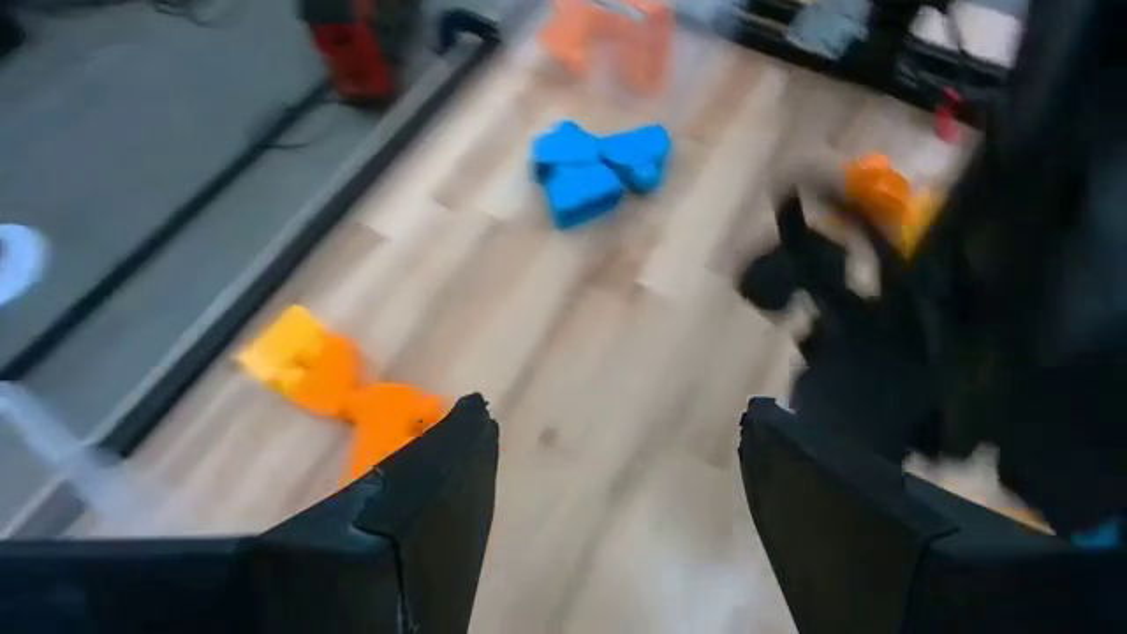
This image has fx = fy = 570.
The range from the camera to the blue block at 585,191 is 0.508 m.
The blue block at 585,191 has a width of 0.068 m.
